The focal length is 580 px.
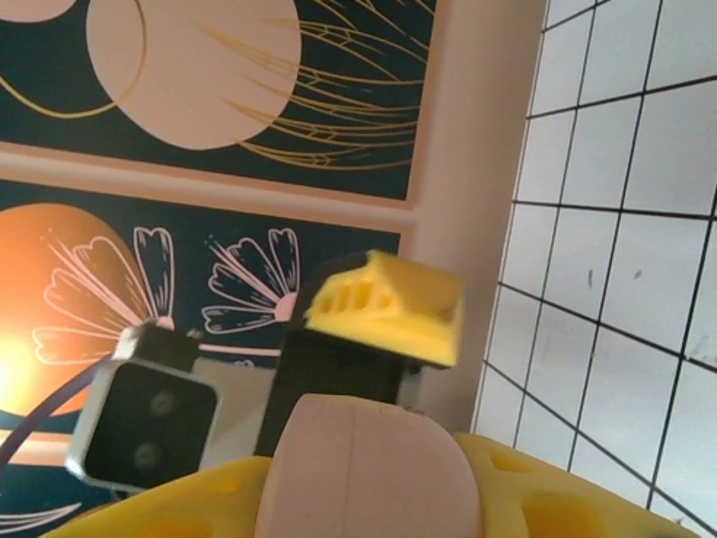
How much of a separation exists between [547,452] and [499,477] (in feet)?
1.774

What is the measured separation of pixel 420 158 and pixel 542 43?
19.7cm

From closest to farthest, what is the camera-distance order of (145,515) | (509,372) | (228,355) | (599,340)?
(145,515), (599,340), (509,372), (228,355)

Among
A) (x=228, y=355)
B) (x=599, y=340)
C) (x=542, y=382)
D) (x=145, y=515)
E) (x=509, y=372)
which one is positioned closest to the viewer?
(x=145, y=515)

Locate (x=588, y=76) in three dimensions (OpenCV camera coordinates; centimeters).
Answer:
(22.8, -19.1, 57.3)

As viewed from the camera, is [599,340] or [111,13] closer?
[599,340]

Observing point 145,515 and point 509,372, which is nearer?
point 145,515

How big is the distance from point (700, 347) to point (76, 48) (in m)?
0.704

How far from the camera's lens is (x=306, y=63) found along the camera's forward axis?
0.716 metres

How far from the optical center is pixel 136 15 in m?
0.674

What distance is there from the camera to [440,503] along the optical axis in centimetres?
6.6

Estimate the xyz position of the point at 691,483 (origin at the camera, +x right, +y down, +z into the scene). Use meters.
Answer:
(0.228, 0.147, 0.396)

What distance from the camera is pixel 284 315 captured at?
748 mm

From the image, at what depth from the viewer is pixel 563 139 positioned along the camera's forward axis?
605 mm

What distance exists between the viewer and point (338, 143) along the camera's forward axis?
73.5 cm

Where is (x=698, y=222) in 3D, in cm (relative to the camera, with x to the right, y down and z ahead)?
(24.5, -3.4, 41.7)

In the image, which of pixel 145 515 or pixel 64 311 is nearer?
pixel 145 515

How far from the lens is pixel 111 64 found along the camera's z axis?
2.218ft

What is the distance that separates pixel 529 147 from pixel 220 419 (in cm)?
56.0

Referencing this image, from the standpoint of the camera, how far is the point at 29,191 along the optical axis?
0.675 m

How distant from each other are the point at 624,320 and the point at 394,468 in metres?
0.468

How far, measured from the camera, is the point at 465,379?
793 mm
